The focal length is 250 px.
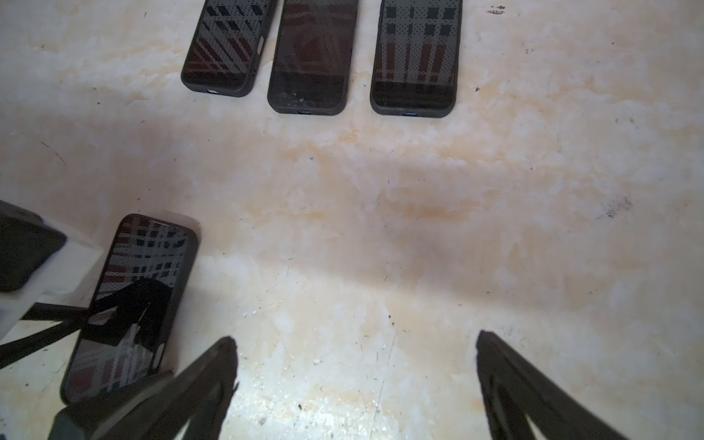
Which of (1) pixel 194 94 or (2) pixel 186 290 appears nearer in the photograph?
(2) pixel 186 290

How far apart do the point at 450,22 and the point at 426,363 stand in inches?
10.59

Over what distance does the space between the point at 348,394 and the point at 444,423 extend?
0.07m

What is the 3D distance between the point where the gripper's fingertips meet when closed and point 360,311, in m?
0.10

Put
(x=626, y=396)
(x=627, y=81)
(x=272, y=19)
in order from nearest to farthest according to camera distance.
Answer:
(x=626, y=396)
(x=627, y=81)
(x=272, y=19)

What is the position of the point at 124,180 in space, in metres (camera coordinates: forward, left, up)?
(0.238, 0.226, 0.031)

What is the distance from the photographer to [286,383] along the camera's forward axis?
0.19m

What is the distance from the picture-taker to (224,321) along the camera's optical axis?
203 mm

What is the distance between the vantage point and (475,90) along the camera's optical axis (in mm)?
217

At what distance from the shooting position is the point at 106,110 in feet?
0.84

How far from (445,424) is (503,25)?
31.4 centimetres

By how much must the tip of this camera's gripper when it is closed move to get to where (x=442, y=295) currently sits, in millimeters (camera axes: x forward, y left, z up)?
(94, -66, -8)

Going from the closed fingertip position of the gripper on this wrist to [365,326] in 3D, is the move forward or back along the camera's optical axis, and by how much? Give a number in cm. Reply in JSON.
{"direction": "forward", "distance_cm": 9.6}

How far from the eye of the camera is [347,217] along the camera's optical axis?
20.8 cm

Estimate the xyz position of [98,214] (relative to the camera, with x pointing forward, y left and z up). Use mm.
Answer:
(235, 248, 0)

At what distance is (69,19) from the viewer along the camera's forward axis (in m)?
0.29

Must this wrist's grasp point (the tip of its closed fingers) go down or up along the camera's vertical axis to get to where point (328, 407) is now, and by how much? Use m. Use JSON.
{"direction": "down", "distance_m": 0.084}

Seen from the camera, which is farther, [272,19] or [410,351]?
[272,19]

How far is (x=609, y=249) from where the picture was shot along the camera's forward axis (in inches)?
7.19

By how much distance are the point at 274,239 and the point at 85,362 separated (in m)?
0.18

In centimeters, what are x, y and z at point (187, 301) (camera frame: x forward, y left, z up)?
(21.0, 14.5, -7.0)

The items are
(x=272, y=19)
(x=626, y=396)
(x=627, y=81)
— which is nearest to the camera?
(x=626, y=396)

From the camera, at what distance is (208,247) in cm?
21.7

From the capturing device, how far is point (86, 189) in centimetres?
24.1

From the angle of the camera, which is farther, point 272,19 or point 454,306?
point 272,19

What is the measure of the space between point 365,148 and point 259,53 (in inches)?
5.62

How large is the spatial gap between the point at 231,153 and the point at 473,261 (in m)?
0.23
